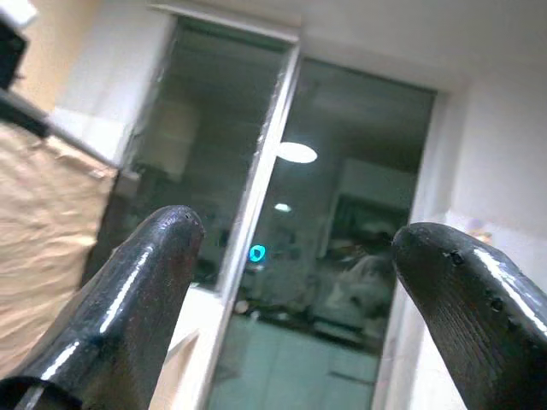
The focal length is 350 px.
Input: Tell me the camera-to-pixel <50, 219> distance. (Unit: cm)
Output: 36.7 cm.
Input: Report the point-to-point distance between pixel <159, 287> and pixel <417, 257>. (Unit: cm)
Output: 6.2 cm.
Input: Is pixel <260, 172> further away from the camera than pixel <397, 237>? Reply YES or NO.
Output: YES.
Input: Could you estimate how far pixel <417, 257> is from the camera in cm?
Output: 8.7 cm.
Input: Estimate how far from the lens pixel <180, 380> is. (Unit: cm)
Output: 101.1 cm.
